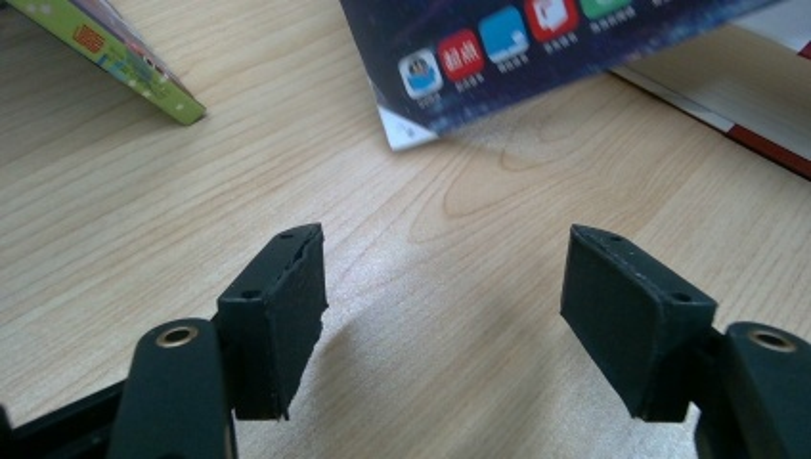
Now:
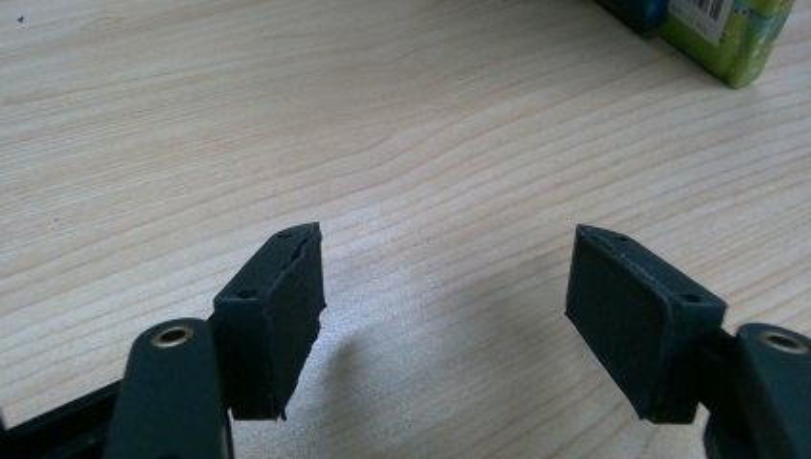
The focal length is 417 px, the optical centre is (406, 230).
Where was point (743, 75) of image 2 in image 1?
[175, 113]
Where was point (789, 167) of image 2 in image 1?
[193, 214]
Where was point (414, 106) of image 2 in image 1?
out of view
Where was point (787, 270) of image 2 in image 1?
[118, 355]
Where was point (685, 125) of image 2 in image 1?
[109, 184]
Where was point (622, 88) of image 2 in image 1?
[61, 150]
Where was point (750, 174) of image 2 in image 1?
[146, 234]
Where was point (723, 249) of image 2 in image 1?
[61, 346]
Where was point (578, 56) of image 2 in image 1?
[30, 115]
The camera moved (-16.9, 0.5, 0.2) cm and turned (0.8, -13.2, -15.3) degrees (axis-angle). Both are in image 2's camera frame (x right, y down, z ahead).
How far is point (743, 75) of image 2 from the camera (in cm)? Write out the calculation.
Same point in image 1: (175, 113)
Lens distortion: small
With the camera's turn undone = (175, 113) rotated by (-0.8, 13.2, 15.3) degrees = (321, 89)
Shift in x = 321 - 743 = -422 px
Pixels from centre = 321 - 406 = -85 px
Depth = (focal length * move right - pixels from centre * move ahead) / shift = (417 * (-16.9) - (-85) * 0.2) / (-422) = (-7047.3 - (-17)) / (-422) = -7030.3 / (-422) = 16.7 cm
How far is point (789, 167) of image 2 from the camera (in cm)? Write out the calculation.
Same point in image 1: (193, 214)
Lens distortion: small
With the camera's turn undone = (193, 214) rotated by (-0.8, 13.2, 15.3) degrees = (312, 182)
Shift in x = 312 - 789 = -477 px
Pixels from centre = 312 - 406 = -94 px
Depth = (focal length * move right - pixels from centre * move ahead) / shift = (417 * (-16.9) - (-94) * 0.2) / (-477) = (-7047.3 - (-18.8)) / (-477) = -7028.5 / (-477) = 14.7 cm
